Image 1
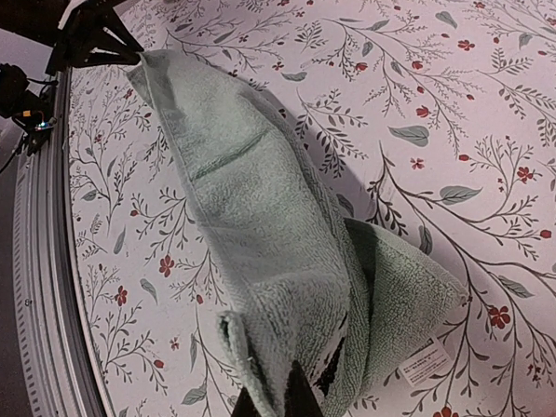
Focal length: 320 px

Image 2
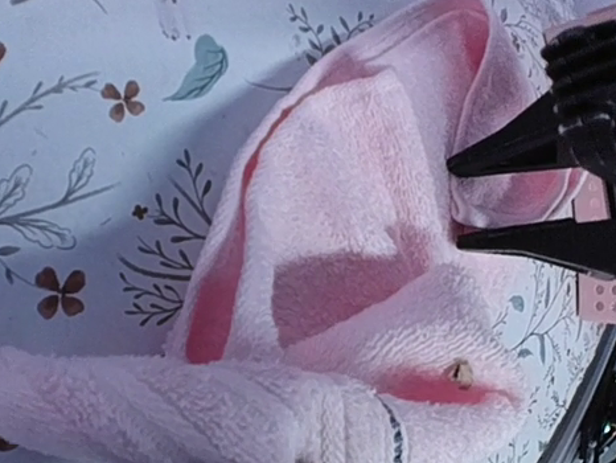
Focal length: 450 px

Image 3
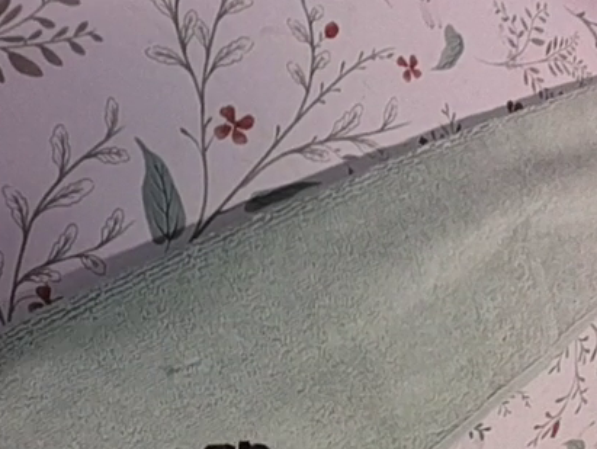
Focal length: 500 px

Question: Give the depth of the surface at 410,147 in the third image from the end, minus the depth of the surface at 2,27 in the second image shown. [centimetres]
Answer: 13.7 cm

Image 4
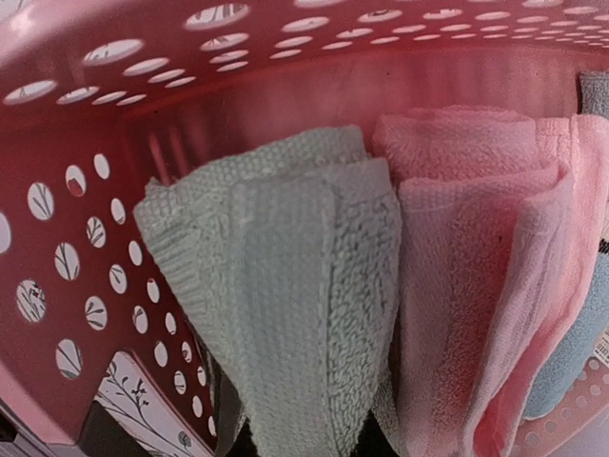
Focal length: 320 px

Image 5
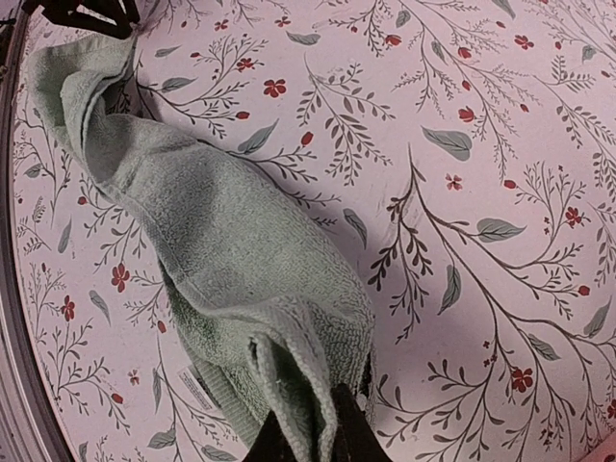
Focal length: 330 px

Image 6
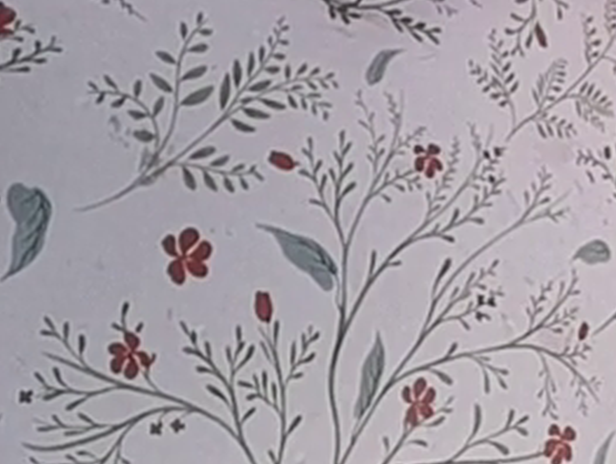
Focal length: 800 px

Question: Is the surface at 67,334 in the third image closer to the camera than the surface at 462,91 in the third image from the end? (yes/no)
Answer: no

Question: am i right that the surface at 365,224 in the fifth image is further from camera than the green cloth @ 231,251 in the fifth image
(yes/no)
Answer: yes

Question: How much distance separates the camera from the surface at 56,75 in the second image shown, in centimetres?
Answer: 10.1 cm

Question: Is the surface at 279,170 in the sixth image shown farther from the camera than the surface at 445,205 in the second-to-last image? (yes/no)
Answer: yes

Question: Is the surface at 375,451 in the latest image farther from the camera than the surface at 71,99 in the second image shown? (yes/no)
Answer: yes

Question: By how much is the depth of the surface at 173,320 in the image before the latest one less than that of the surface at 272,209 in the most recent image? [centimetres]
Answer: 7.2 cm

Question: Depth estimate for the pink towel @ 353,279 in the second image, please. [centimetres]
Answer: 15.3 cm

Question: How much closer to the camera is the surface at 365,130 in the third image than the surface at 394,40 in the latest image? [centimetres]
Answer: 11.2 cm

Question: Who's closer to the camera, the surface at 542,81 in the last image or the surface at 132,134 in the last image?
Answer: the surface at 132,134 in the last image

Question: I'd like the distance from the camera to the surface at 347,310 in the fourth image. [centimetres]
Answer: 6.2 cm

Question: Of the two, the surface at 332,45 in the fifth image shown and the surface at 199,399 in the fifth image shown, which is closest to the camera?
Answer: the surface at 199,399 in the fifth image shown

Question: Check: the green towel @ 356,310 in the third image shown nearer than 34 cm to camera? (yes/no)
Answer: yes

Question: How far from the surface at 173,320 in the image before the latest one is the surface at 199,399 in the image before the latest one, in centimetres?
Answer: 5.2 cm

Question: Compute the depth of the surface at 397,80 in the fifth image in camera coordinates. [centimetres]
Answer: 19.8 cm

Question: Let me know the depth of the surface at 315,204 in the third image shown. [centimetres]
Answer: 18.0 cm

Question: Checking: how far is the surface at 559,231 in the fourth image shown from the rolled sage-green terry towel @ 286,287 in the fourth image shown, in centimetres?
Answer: 7.0 cm

